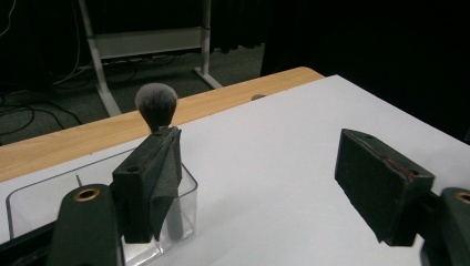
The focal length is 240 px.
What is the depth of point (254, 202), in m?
0.314
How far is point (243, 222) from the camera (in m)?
0.291
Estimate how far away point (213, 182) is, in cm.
33.0
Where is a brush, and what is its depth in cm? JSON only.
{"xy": [157, 103], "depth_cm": 20.2}
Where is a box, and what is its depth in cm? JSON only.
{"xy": [33, 203], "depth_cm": 18.6}
